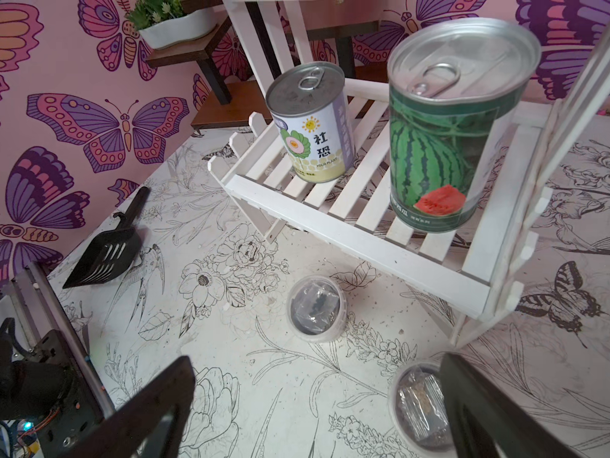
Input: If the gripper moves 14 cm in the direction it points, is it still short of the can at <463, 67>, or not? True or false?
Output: false
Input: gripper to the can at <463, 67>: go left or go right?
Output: right
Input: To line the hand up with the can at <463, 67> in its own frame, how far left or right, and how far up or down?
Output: right 7.8 cm / up 9.7 cm
